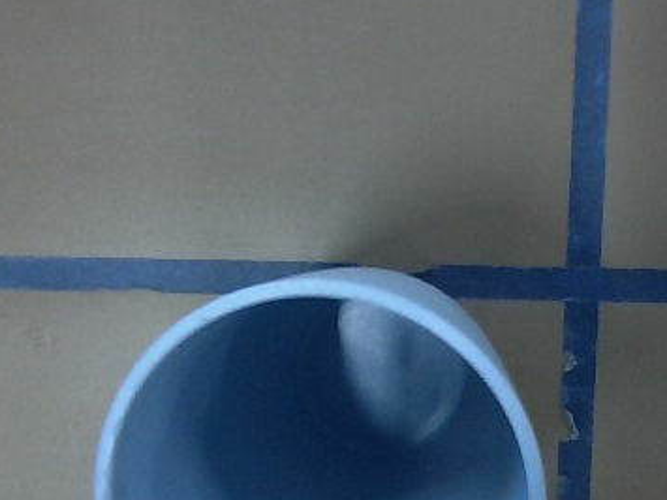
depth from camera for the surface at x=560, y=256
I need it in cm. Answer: 24.4 centimetres
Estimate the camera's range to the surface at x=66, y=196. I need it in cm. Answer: 26.4 centimetres
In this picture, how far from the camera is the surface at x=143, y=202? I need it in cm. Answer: 26.1 centimetres
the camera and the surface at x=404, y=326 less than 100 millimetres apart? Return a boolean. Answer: false
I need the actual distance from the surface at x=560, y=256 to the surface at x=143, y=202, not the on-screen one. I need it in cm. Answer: 12.1 centimetres
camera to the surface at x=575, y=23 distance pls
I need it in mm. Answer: 239 millimetres
